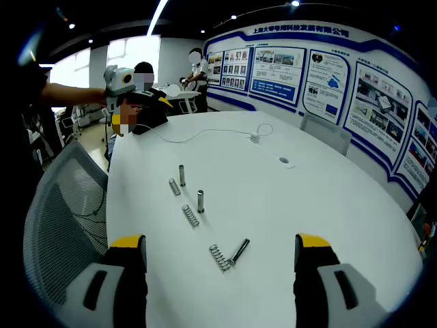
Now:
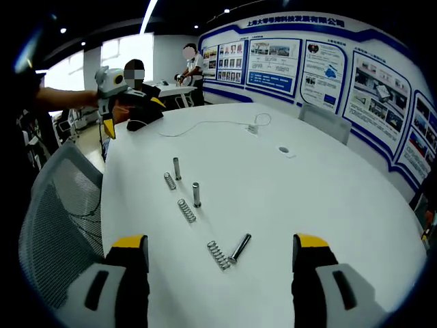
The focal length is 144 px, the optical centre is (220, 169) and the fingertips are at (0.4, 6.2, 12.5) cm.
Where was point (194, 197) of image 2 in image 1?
[199, 203]
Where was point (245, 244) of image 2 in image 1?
[243, 248]
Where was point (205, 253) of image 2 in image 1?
[206, 256]
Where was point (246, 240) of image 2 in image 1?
[245, 245]
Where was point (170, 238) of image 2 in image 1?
[173, 241]
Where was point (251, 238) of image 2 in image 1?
[249, 243]
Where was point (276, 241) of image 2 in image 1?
[273, 246]
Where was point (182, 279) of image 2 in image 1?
[184, 279]
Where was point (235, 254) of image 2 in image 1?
[234, 257]
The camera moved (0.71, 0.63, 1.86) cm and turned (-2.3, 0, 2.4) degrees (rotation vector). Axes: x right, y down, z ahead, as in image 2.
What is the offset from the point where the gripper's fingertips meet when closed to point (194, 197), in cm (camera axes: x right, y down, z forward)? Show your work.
In image 1: (199, 203)
Lens distortion: small
With the camera's turn undone = (199, 203) rotated by (2.3, 0, -2.4) degrees = (200, 198)
Disparity in x = 200 - 194 = 6 px, too small to triangulate
Depth by eye ≈ 26.6 cm
Right of the camera ≈ -4.9 cm
Down from the camera ≈ 5.3 cm
From the fingertips = (right, down, depth) - fingertips = (-4.9, 5.3, 26.6) - (0.4, 6.2, 12.5) = (-5.3, -0.9, 14.1) cm
Is that point where the fingertips would close? no
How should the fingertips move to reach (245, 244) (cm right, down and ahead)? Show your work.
In image 1: (243, 248)
Lens distortion: too large to triangulate
Depth by eye ≈ 21.6 cm
Right of the camera ≈ 4.1 cm
Down from the camera ≈ 12.6 cm
From the fingertips = (right, down, depth) - fingertips = (4.1, 12.6, 21.6) - (0.4, 6.2, 12.5) = (3.7, 6.4, 9.1) cm
Is that point where the fingertips would close? no
